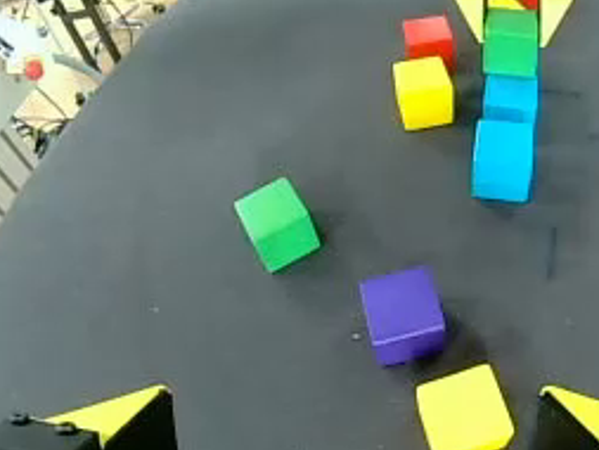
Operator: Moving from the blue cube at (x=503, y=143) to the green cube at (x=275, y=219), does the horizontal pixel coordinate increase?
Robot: no
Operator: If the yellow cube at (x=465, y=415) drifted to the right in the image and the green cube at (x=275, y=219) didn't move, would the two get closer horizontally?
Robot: no
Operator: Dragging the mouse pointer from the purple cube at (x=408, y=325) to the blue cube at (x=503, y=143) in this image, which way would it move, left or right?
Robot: right
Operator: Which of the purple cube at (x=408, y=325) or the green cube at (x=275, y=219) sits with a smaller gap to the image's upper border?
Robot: the green cube
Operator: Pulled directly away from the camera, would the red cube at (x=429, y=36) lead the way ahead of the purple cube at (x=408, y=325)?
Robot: yes
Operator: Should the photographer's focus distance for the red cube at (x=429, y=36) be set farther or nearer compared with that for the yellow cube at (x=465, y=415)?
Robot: farther
